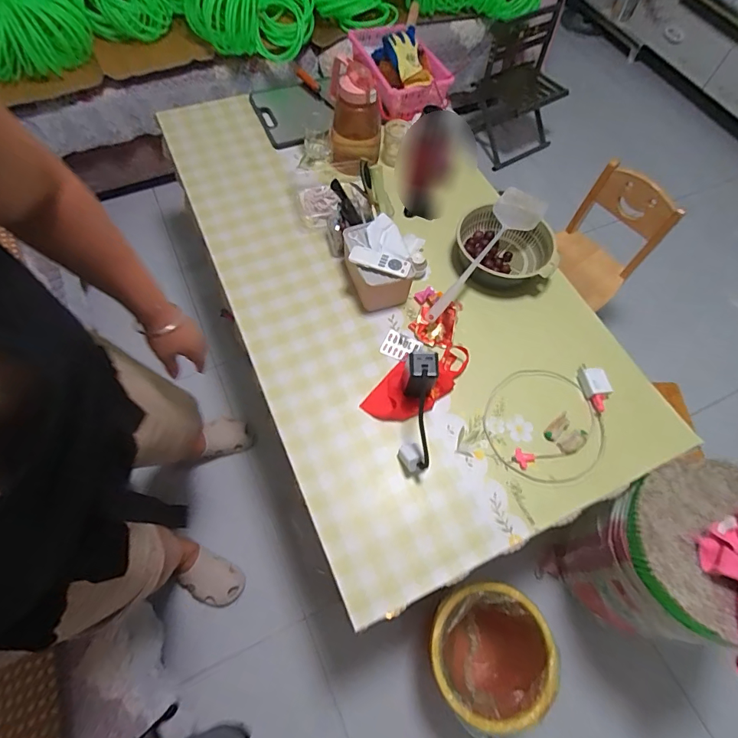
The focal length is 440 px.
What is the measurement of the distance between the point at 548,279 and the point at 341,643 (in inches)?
42.95

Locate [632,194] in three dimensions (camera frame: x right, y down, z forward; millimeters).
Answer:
(731, -485, 1213)

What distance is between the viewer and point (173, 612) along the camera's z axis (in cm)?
114.2

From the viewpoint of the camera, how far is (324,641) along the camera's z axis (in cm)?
119.1

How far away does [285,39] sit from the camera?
1.46m

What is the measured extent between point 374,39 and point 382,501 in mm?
1350

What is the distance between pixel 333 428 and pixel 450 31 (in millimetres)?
1540

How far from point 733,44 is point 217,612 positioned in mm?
3011

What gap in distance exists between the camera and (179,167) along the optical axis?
1.15 metres

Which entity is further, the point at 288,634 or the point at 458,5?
the point at 458,5

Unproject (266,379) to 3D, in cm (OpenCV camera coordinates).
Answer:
(-20.2, 2.0, 86.5)

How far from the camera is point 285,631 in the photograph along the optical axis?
46.43 inches

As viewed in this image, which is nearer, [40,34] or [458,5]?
[40,34]

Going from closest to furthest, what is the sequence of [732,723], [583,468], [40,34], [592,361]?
[583,468] < [592,361] < [40,34] < [732,723]

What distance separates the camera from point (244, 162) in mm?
1177

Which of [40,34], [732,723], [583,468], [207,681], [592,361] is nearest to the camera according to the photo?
[583,468]

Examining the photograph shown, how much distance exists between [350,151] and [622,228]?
1108 millimetres

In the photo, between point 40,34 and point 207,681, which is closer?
point 207,681

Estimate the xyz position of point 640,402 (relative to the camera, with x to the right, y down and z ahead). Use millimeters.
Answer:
(555, 68, 894)

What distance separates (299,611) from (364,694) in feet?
0.86

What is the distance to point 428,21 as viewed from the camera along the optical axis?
62.42 inches

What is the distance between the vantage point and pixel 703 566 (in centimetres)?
73.8

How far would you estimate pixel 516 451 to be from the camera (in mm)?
841
